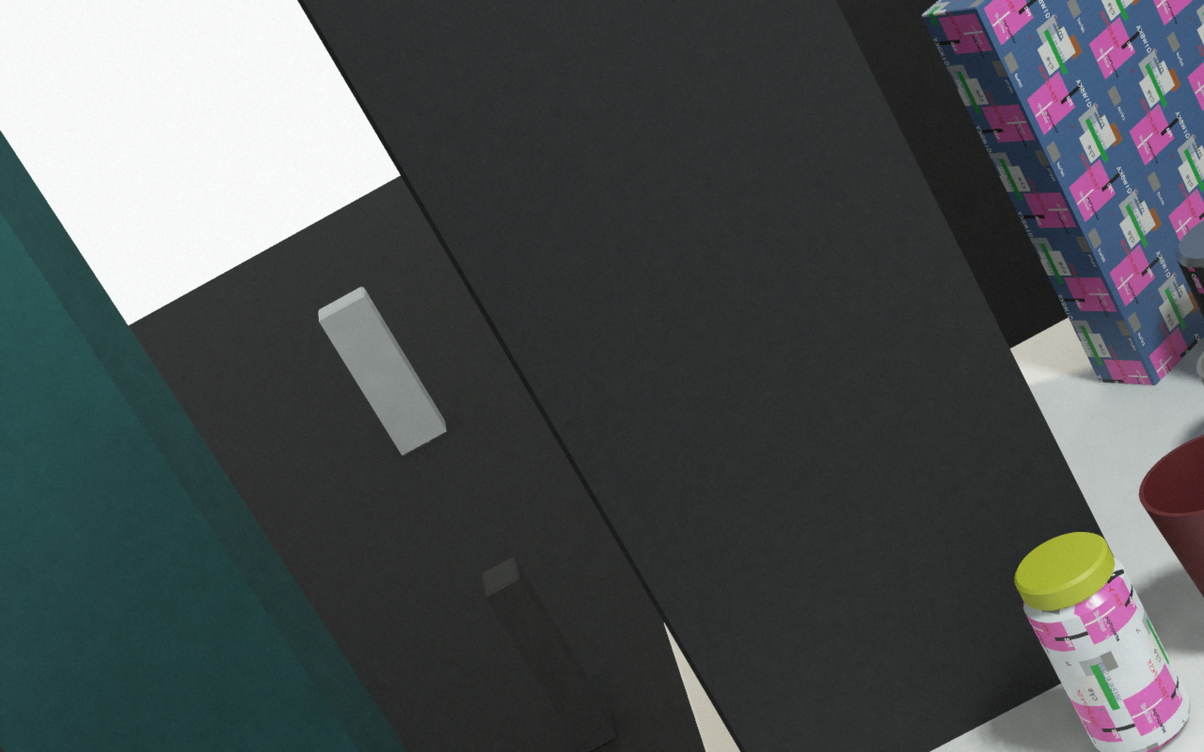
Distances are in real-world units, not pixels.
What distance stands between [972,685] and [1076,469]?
0.27 metres

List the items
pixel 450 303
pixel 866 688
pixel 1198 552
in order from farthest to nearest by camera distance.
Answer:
pixel 450 303 > pixel 866 688 > pixel 1198 552

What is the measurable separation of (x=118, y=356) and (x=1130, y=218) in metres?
1.51

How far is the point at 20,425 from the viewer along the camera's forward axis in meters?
2.85

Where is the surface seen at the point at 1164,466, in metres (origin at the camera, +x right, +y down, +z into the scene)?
(0.331, 0.053, 1.454)

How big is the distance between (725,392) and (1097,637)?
0.25 metres

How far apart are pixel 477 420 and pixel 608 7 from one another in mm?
3124

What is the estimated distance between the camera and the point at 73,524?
9.510ft

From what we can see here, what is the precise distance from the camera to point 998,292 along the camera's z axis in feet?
10.58

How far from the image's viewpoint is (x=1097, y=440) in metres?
1.75

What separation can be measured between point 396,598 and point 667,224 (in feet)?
8.64

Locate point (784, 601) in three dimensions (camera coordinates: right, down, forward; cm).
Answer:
(10.9, 13.5, 147.6)

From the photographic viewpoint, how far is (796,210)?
1391 millimetres

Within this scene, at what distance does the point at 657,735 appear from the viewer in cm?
318.9

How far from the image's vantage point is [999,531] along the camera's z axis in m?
1.48

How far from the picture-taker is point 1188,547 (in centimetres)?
140.8

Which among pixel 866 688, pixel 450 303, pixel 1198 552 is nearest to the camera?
pixel 1198 552

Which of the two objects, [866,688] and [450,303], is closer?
[866,688]

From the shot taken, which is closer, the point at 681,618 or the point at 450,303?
the point at 681,618

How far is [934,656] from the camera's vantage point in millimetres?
1500

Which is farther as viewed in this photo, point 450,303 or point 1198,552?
point 450,303

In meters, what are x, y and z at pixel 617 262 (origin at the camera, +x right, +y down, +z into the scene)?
(0.009, -0.064, 1.390)

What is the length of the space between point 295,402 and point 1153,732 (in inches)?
147.12
